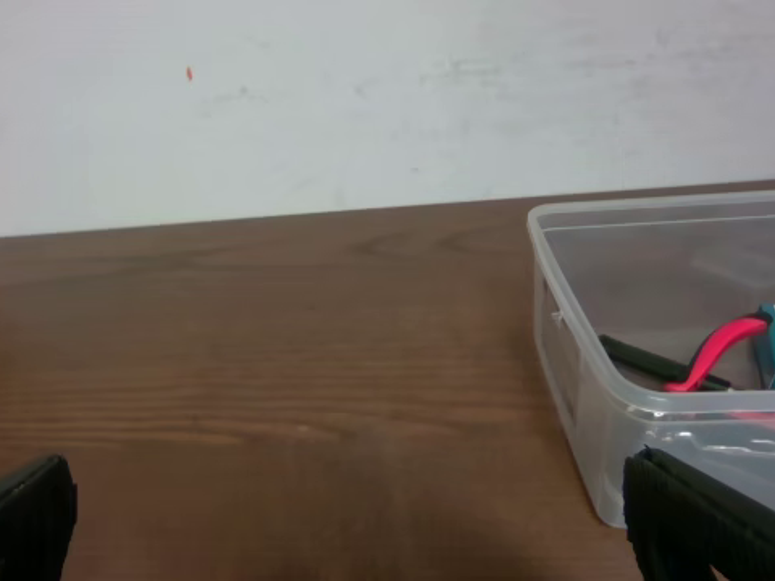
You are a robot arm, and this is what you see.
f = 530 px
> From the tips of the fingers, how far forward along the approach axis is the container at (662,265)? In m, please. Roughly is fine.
approx. 0.27 meters
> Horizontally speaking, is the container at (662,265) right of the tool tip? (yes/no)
yes
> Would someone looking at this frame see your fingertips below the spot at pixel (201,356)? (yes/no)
yes
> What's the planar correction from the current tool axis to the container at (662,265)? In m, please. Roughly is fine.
0.21 meters right, 0.07 meters down
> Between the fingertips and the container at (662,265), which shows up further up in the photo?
the container at (662,265)
